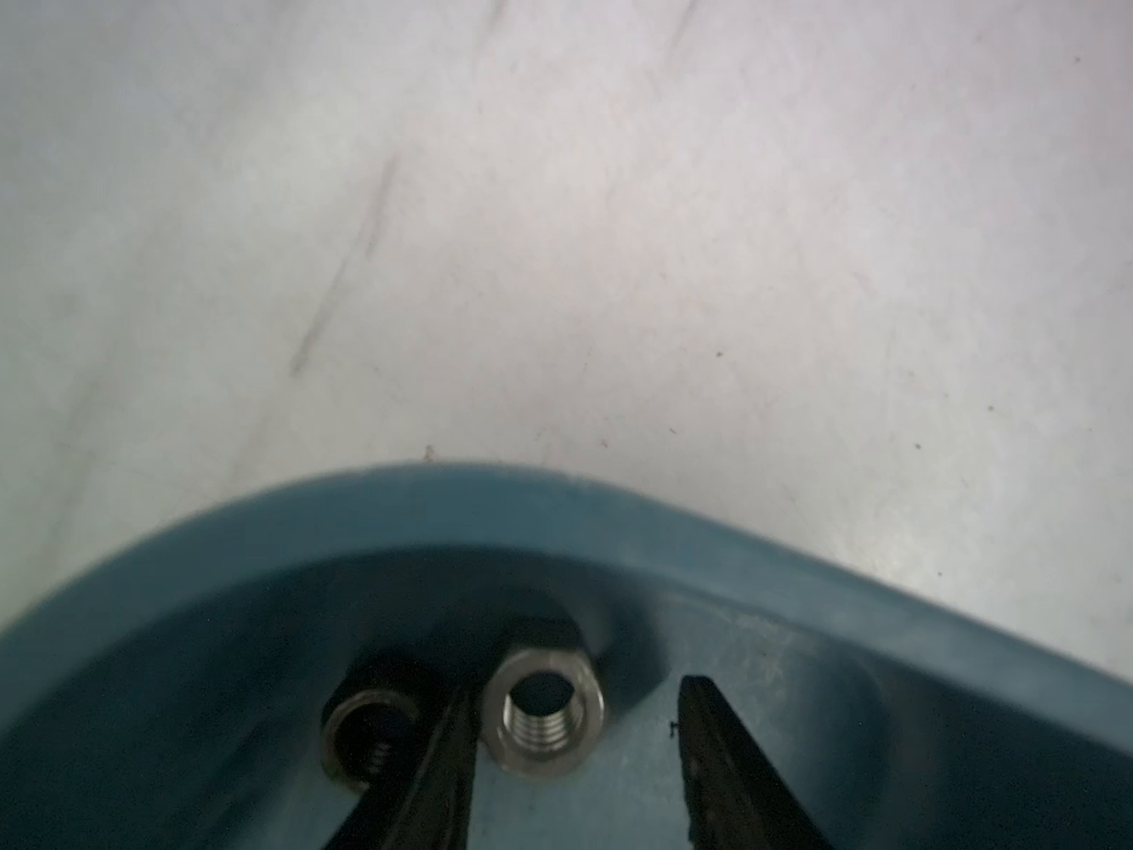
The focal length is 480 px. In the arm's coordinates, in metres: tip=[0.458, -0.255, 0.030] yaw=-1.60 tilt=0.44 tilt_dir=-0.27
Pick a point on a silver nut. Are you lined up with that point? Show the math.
Silver nut: pixel (542, 712)
Where the gripper would land: (563, 697)
Error right in the picture ≈ -0.005 m
Error up in the picture ≈ -0.004 m
Picture right, in the arm's axes = (cos(yaw), sin(yaw)) = (cos(-1.60), sin(-1.60)) = (-0.029, -1.000)
Picture up, in the arm's axes = (-sin(yaw), cos(yaw)) = (1.000, -0.029)
Move = error right * picture right + error up * picture up = -0.005 * (-0.029, -1.000) + (-0.004) * (1.000, -0.029) = (-0.004, 0.005) m
Goal = tip + move = (0.458, -0.255) + (-0.004, 0.005) = (0.454, -0.250) m
Length of the move = sqrt((-0.004)^2 + 0.005^2) = 0.006 m
Lined up (within 0.02 m)? 0.006 < 0.02, so yes
